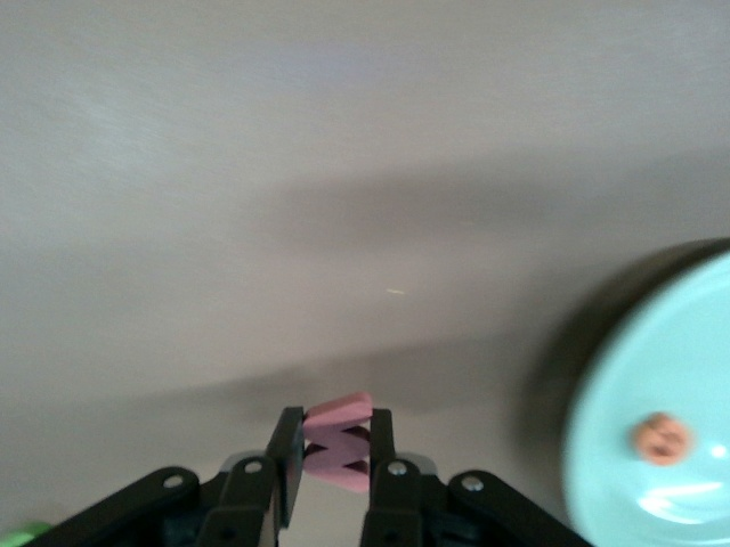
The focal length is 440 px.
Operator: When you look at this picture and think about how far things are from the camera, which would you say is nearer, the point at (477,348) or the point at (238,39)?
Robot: the point at (238,39)
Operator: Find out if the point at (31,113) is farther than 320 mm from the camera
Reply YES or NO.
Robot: NO
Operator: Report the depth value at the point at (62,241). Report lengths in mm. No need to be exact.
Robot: 186 mm
